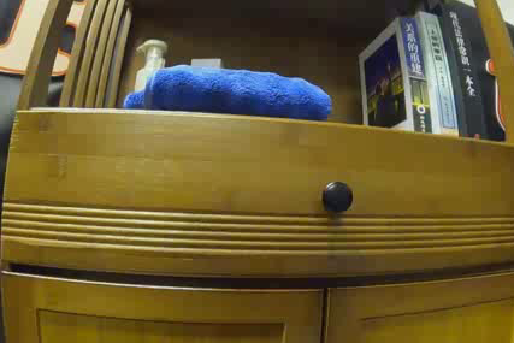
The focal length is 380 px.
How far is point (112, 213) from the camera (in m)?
0.270
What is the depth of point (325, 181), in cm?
29.8
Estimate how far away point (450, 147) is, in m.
0.321
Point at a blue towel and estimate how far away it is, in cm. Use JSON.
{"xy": [229, 92], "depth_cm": 32.5}
